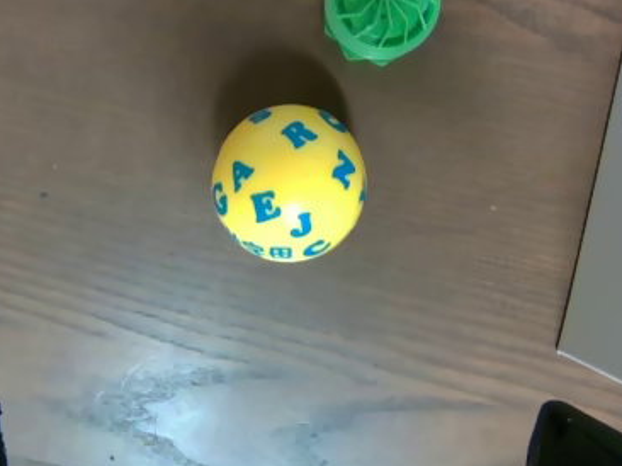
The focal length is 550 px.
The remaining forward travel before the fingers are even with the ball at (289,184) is 0.12 meters.
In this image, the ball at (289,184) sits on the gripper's right.
